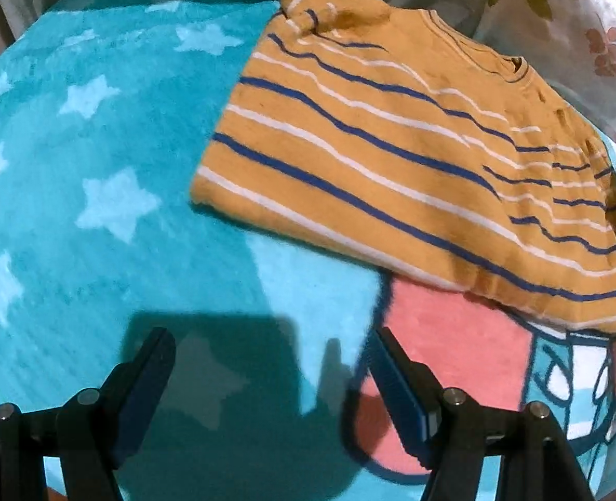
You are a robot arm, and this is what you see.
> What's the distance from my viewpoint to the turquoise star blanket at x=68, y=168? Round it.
17 centimetres.
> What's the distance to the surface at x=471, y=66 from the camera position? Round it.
25 centimetres.
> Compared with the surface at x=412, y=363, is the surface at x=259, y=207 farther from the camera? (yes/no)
Yes.
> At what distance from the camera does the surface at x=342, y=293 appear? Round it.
17 centimetres.
